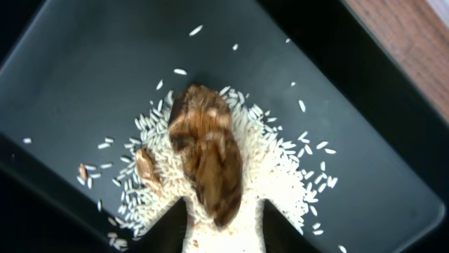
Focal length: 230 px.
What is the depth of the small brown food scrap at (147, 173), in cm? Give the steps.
True size ≈ 2.4 cm
Edge pixels: (140, 149), (152, 188)
Size in the image = √((152 − 140)² + (188 − 149)²) = 41 px
Depth = focal length × true size / size in the image = 230 × 2.4 / 41 = 13.5 cm
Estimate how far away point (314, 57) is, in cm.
11.4
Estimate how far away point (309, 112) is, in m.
0.122
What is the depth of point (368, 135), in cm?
12.5
